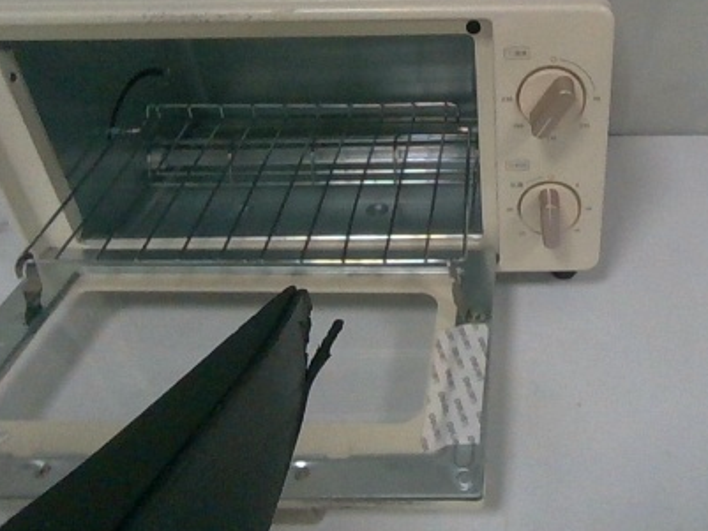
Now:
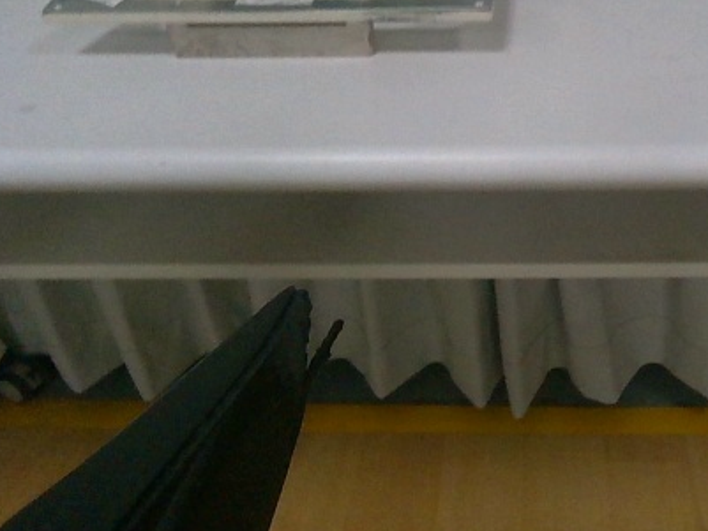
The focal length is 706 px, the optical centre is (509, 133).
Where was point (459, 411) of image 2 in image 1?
hidden
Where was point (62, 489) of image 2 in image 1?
on the gripper
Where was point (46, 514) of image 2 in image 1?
on the gripper
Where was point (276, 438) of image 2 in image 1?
on the gripper
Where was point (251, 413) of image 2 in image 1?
on the gripper
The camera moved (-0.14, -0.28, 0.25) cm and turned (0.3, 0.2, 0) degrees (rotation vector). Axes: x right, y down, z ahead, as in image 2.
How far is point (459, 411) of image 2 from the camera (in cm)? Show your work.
In image 1: hidden, so can't triangulate
Estimated depth ≈ 102.7 cm
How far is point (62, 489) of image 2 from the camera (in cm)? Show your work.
In image 1: it moves with the camera, so can't triangulate
Estimated depth ≈ 6.4 cm
